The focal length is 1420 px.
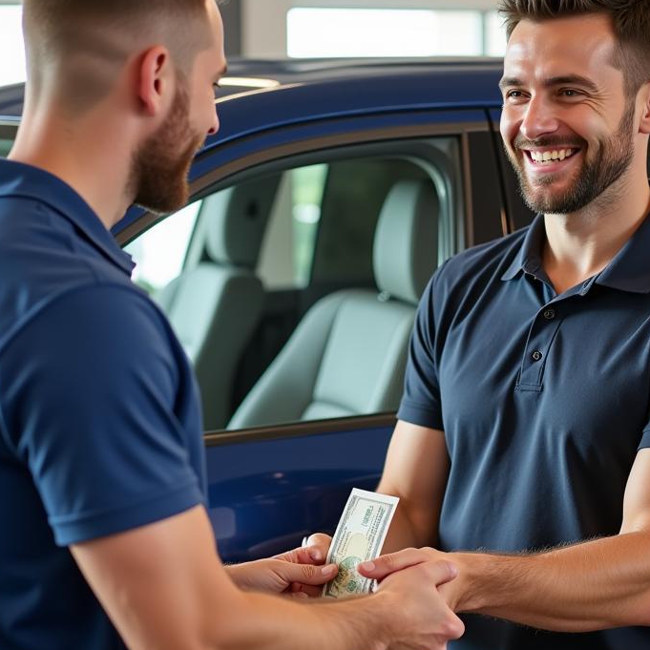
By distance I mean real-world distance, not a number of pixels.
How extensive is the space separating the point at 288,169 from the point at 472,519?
730mm

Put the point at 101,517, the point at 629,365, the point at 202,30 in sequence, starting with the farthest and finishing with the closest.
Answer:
1. the point at 629,365
2. the point at 202,30
3. the point at 101,517

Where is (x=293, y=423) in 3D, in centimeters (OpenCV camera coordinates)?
(-5, 16, 237)

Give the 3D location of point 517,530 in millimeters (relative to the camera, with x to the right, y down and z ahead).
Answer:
(272, 289, 1998)

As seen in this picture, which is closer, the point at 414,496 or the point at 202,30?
the point at 202,30

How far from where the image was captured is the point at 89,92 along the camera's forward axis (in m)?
1.40

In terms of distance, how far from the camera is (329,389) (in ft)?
10.5

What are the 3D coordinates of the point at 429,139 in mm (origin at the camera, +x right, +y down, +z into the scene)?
(189, -337, 2582)

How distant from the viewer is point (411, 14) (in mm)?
11810

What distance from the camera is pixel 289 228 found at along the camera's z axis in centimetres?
1040

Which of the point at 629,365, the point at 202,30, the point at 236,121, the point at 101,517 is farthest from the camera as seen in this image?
the point at 236,121

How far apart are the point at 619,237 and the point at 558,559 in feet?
1.69

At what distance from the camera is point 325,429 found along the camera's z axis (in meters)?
2.36

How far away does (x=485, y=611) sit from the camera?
1844mm

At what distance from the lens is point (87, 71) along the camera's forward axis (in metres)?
1.40

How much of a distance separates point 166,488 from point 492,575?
0.68m

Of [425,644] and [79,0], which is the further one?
[425,644]

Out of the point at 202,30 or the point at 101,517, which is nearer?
the point at 101,517

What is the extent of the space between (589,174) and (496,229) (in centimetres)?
51

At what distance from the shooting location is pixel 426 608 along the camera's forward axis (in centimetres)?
166

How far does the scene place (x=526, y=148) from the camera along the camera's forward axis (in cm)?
212

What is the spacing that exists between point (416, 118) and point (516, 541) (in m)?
0.88

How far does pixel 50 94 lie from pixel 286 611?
0.56m
